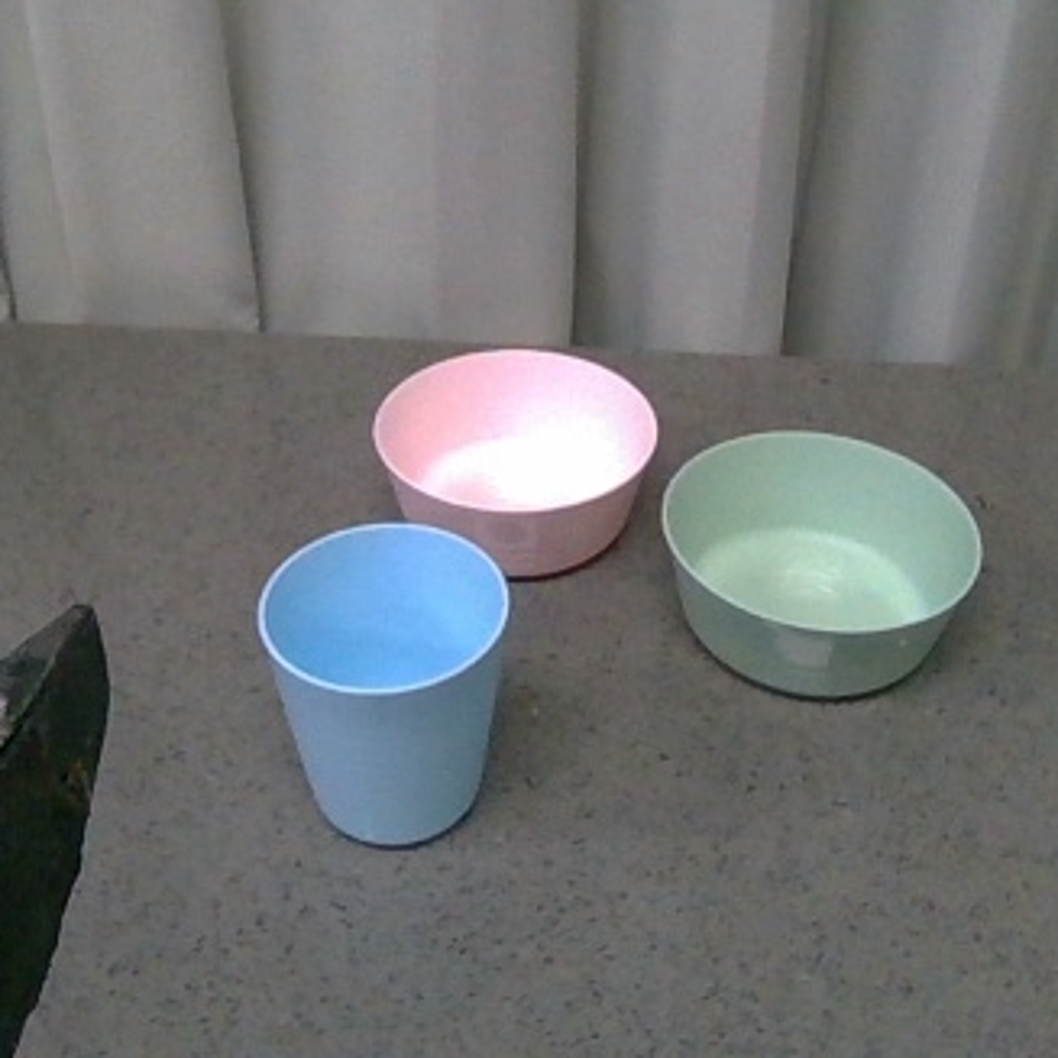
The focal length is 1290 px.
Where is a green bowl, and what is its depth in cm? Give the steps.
Position in the image: (829, 561)
Edges: (677, 564), (978, 564)
Size in the image = 978 - 677 = 301 px
Real size ≈ 11.5 cm
Distance = focal length · real size / size in the image = 1290 · 11.5 / 301 = 49.3 cm
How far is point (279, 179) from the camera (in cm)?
67.8
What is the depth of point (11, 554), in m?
0.551
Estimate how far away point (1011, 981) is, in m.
0.379
